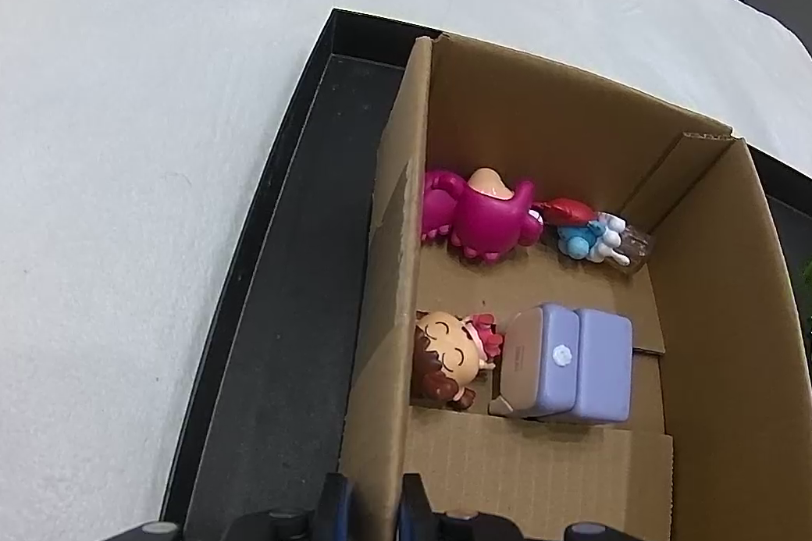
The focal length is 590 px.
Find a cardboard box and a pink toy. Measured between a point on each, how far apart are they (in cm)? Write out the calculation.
Cardboard box: at (712, 471), depth ≈ 21.0 cm
Pink toy: at (482, 217), depth ≈ 24.1 cm
Difference in the image plane ≈ 14.3 cm
Depth difference = 24.1 − 21.0 = 3.1 cm
Straight-line distance = √(difference in the image plane² + depth difference²) = √(14.3² + 3.1²) = 14.6 cm
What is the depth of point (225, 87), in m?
0.296
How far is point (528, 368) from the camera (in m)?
0.212
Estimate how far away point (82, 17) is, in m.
0.306
